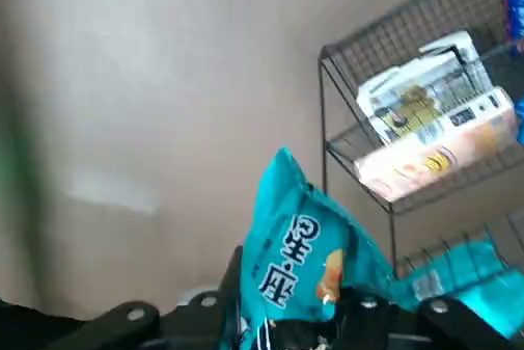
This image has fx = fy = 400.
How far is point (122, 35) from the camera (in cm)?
59.5
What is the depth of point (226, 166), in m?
0.658
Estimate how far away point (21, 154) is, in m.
0.713
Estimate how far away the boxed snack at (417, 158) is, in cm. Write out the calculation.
True span ≈ 15.1 cm
Endpoints: (365, 185), (514, 110)
Apparent span = sqrt((514 - 365)^2 + (185 - 110)^2) = 167 px
Distance from the camera = focal length * true span / apparent span = 400 * 15.1 / 167 = 36.2 cm
